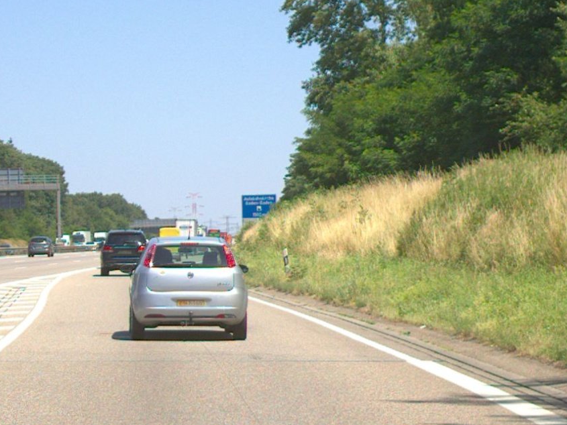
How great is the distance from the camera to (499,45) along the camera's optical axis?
248 feet

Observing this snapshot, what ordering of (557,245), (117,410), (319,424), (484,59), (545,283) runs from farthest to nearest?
(484,59) → (557,245) → (545,283) → (117,410) → (319,424)

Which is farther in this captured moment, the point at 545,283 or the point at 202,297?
the point at 545,283

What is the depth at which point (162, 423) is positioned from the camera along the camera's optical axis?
1885 centimetres

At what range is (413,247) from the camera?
56262 millimetres

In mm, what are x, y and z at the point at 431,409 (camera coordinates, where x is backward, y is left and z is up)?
(-19996, -1282, -1707)

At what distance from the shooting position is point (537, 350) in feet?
91.4

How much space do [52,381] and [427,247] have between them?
99.5 feet

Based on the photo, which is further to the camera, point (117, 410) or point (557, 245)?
point (557, 245)

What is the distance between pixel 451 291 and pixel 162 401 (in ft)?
69.0

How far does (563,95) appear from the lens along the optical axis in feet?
239

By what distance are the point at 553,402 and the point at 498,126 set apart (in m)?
59.2

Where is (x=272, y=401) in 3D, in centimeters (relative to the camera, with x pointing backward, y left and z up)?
(-2099, 11, -171)

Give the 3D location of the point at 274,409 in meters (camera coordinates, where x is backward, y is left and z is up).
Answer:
(-20.04, 0.08, -1.71)

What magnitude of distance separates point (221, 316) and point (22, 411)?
37.7ft

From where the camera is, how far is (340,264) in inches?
2431

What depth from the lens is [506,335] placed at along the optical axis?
30.1 meters

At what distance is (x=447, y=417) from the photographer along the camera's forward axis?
19350 millimetres

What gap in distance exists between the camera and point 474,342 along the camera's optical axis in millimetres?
31676

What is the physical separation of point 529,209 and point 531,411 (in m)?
25.5

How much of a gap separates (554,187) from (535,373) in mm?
19688

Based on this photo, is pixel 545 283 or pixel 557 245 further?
pixel 557 245

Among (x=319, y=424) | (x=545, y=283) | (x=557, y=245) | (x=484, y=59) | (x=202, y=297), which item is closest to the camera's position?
(x=319, y=424)
